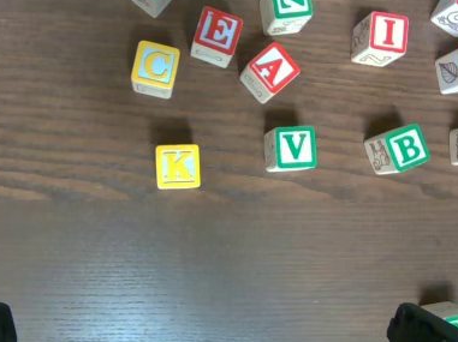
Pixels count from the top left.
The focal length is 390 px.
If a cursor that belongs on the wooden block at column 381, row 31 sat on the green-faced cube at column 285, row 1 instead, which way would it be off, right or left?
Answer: left
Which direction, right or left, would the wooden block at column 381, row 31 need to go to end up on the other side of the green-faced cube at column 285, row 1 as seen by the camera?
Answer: left
